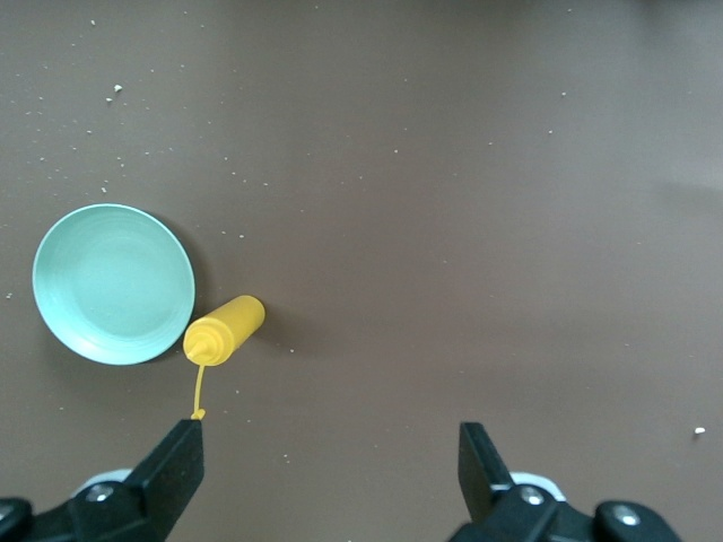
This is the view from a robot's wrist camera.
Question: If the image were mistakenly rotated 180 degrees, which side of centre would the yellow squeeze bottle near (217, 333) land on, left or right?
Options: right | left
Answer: right

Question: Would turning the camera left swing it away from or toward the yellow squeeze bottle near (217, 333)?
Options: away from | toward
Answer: toward

